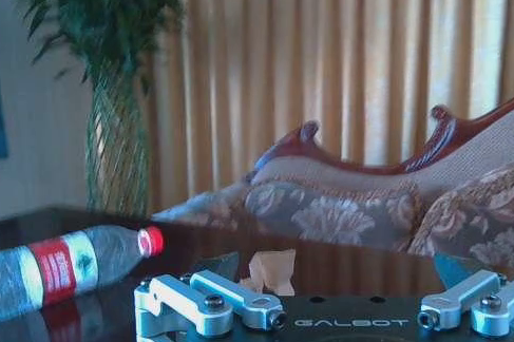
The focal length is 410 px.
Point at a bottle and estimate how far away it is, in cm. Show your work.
Location: (27, 278)
Endpoints: (60, 237), (77, 293)
Apparent size = √((77 - 60)² + (293 - 237)²) = 59 px
Real size ≈ 6.4 cm
Depth = focal length × real size / apparent size = 410 × 6.4 / 59 = 44.5 cm
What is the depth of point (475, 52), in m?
2.05
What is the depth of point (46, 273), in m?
0.42
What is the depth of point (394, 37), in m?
2.19
